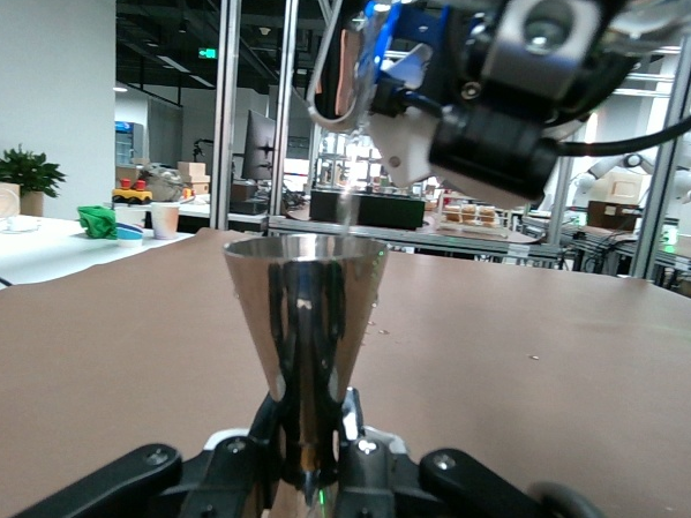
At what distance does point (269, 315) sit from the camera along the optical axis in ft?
0.33

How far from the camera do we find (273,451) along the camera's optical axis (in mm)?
131

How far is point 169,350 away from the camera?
1.495 feet

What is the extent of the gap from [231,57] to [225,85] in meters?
0.08

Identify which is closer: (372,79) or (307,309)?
(307,309)

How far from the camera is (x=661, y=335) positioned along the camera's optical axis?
0.69 metres

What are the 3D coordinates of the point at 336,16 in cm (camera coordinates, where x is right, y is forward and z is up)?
(-0.5, 23.9, 13.0)

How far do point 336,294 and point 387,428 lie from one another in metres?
0.29

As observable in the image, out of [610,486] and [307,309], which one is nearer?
[307,309]

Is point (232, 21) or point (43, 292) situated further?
point (232, 21)

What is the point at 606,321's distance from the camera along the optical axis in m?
0.74

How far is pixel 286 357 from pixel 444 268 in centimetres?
99.6

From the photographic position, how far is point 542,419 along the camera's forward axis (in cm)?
39.4

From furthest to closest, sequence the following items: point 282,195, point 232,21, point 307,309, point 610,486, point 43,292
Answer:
point 282,195 > point 232,21 > point 43,292 > point 610,486 > point 307,309

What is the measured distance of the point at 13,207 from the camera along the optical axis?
1.20 meters

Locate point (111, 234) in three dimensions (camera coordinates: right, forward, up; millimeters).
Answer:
(-565, 1066, 58)

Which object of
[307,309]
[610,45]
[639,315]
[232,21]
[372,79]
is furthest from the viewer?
[232,21]

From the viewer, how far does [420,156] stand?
25.2cm

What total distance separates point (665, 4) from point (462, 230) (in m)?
1.92

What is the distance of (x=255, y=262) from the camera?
0.10m

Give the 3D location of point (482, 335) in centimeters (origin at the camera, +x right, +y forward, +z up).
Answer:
(18.6, 60.8, -10.3)

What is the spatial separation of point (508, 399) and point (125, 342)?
0.39 meters

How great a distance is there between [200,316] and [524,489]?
1.357 feet
